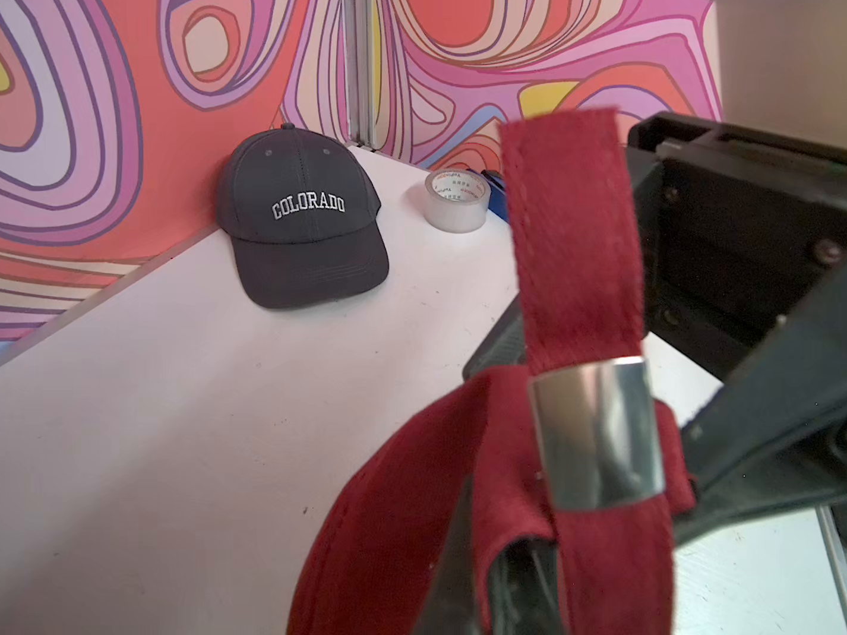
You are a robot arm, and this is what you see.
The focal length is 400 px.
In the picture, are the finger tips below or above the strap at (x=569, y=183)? below
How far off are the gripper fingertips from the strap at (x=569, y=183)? 0.073 m
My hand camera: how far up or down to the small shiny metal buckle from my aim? up 0.041 m
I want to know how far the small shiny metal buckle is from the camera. 0.064 m
